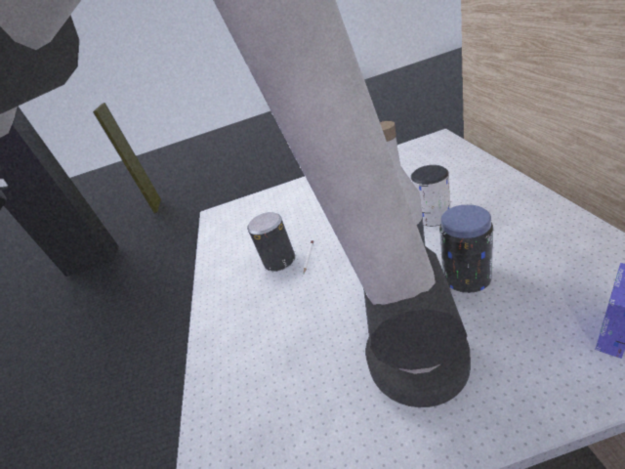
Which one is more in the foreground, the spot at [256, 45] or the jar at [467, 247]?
The spot at [256, 45].
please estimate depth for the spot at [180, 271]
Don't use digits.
Ninety-two inches.
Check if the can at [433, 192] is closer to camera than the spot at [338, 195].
No.
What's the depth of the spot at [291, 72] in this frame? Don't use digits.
Eleven inches.
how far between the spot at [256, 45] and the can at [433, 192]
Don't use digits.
Twenty-one inches.
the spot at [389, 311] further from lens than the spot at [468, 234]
No.
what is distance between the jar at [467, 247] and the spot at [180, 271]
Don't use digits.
Eighty-three inches.
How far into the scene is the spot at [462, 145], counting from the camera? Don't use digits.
Forty inches.
